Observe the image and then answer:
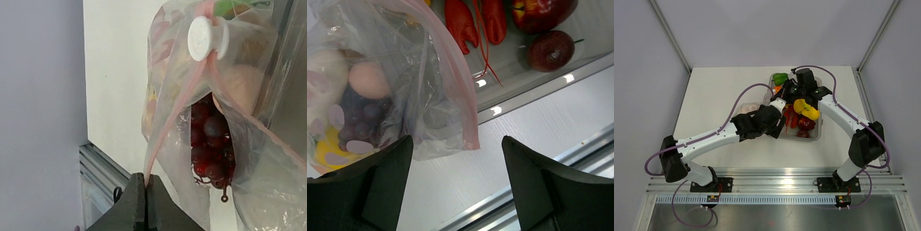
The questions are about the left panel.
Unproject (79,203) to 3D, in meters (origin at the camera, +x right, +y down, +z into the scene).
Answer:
(-0.205, 0.245, 0.887)

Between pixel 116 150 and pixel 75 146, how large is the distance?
0.658 ft

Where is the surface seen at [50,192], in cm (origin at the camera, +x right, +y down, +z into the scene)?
(-26.5, 19.9, 82.1)

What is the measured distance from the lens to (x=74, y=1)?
27.96 inches

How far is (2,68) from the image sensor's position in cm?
66.3

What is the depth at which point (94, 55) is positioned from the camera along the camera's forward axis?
0.664 m

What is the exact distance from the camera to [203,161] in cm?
29.1

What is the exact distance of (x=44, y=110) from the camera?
0.742m

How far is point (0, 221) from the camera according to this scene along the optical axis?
2.492 feet

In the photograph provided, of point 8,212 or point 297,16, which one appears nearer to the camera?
point 297,16

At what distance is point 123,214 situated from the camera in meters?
0.092

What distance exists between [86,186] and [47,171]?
0.352 ft

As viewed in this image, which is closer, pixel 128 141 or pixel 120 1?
pixel 120 1

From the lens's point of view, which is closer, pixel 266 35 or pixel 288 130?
pixel 266 35

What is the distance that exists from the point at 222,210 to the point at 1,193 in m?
0.549

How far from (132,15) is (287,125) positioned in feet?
1.024

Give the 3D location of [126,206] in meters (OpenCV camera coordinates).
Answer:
(-0.008, 0.028, 0.099)

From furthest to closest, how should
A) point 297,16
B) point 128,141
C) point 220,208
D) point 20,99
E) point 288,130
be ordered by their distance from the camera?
point 20,99 > point 128,141 > point 220,208 > point 288,130 > point 297,16

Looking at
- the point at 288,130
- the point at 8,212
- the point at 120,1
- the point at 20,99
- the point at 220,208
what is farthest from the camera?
the point at 8,212

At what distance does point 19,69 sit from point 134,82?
0.916 ft

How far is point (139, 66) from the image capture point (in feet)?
1.775

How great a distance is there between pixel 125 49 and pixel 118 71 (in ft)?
0.163

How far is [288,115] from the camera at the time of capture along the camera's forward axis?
13.12 inches
